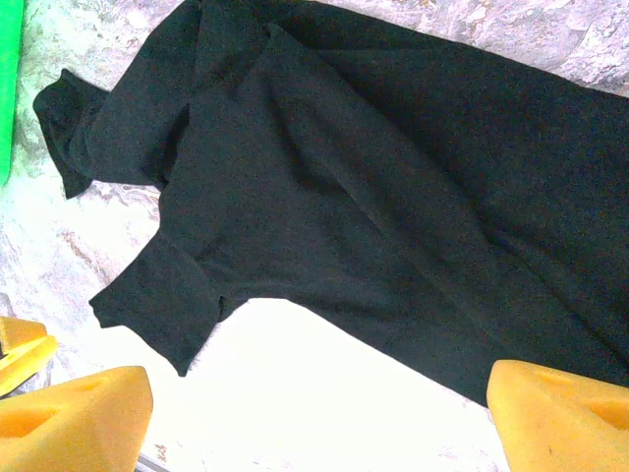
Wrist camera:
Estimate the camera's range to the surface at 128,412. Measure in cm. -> 8.4 cm
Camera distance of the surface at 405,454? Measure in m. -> 0.254 m
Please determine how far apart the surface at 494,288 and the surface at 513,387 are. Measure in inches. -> 5.6 in
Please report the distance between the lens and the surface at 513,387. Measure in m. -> 0.083 m
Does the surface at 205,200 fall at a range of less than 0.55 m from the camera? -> Yes
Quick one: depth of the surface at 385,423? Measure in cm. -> 26.1 cm
